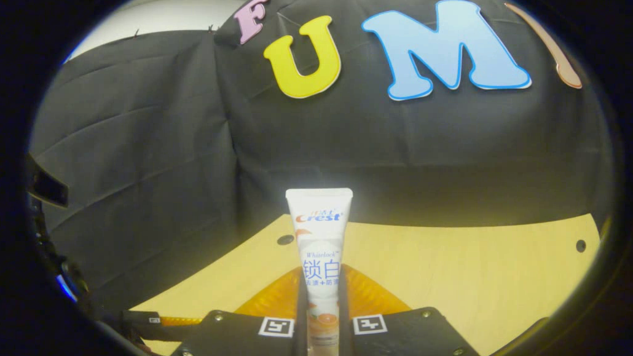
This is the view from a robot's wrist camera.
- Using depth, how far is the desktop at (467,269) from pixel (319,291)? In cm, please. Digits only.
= 32.4
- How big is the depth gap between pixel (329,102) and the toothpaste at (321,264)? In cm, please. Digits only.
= 40.9
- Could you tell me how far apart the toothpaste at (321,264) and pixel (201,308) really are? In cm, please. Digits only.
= 40.3
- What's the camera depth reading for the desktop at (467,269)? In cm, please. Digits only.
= 24.5
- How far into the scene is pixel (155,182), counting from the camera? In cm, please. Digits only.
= 65.7
